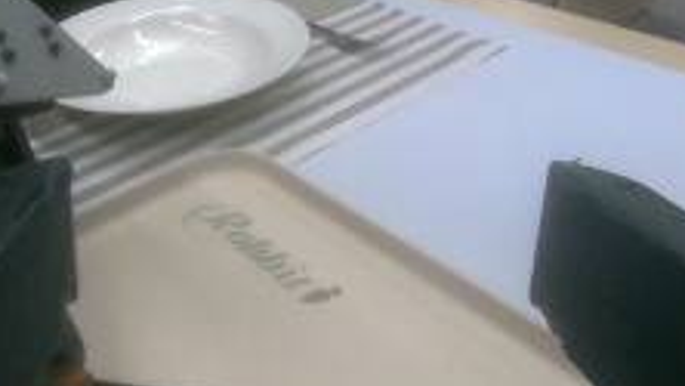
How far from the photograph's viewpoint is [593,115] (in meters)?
0.48

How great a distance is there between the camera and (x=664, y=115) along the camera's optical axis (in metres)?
0.48

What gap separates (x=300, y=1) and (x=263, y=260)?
365 millimetres

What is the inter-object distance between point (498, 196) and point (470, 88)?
0.423ft

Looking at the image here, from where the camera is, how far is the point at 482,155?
0.44 metres

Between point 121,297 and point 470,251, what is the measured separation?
179mm

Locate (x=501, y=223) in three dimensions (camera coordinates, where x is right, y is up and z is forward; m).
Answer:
(0.084, -0.016, 0.384)

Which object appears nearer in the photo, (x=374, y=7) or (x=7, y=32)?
(x=7, y=32)

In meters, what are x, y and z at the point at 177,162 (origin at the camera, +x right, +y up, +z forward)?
(-0.106, 0.020, 0.418)

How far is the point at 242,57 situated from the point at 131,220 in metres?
0.19

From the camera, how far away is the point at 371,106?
1.577 ft

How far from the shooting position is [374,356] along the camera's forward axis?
0.977ft

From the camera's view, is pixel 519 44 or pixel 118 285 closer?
pixel 118 285

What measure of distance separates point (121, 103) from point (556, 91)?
0.31 meters

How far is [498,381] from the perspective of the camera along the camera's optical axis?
0.29 meters

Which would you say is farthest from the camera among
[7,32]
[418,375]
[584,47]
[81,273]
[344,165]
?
[584,47]

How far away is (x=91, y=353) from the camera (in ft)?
0.95

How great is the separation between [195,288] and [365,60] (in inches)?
10.94

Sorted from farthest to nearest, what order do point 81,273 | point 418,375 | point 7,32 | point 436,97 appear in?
point 436,97 → point 81,273 → point 418,375 → point 7,32

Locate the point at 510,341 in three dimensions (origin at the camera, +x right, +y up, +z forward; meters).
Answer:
(0.071, -0.063, 0.307)

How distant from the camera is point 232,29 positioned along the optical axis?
0.53m

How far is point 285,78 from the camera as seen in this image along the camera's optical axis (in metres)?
0.51
